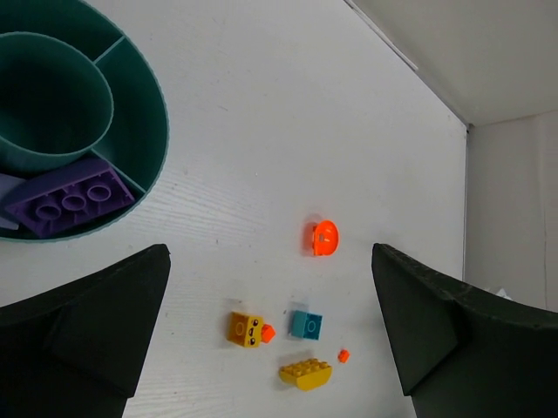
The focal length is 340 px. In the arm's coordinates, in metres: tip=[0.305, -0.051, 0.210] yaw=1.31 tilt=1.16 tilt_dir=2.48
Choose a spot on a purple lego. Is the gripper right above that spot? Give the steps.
Purple lego: pixel (84, 191)
Going straight down, the gripper lands at: (123, 253)
Gap right in the picture ≈ -0.051 m
Gap up in the picture ≈ 0.038 m
Picture right, in the arm's axes = (cos(yaw), sin(yaw)) = (cos(1.31), sin(1.31)) = (0.258, 0.966)
Picture up, in the arm's axes = (-sin(yaw), cos(yaw)) = (-0.966, 0.258)
Move = gap right × picture right + gap up × picture up = -0.051 × (0.258, 0.966) + 0.038 × (-0.966, 0.258) = (-0.050, -0.039) m
Goal = tip + move = (0.305, -0.051) + (-0.050, -0.039) = (0.255, -0.090) m
Distance to move = √((-0.050)² + (-0.039)²) = 0.063 m
Lined up (within 0.02 m)? 0.063 ≥ 0.02, so no
